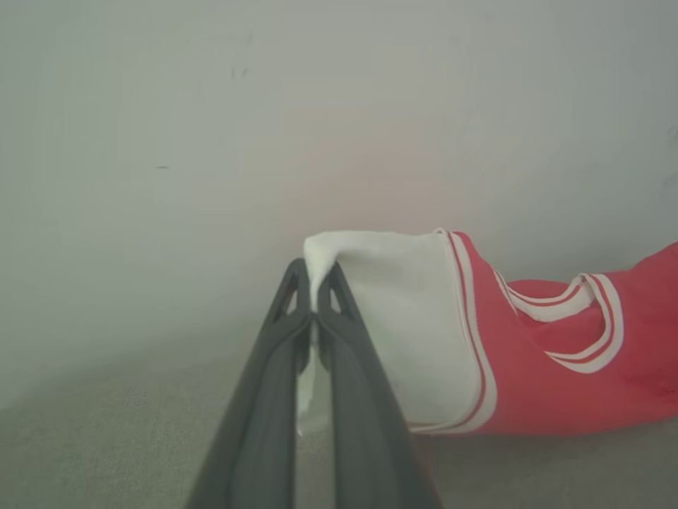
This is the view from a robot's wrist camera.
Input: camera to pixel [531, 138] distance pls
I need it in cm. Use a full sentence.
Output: The range from the camera to pixel [531, 138] is 48.2 cm.
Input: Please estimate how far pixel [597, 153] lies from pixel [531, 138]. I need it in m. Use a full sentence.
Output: The direct distance between pixel [597, 153] and pixel [531, 138] works out to 0.127 m.
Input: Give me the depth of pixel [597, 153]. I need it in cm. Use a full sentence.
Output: From the viewpoint of this photo, pixel [597, 153] is 51.8 cm away.
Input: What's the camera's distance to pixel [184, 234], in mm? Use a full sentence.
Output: Pixel [184, 234] lies at roughly 444 mm from the camera.
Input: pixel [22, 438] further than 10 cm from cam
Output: Yes.
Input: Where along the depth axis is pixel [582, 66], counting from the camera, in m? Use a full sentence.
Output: Pixel [582, 66] lies at roughly 0.445 m from the camera.
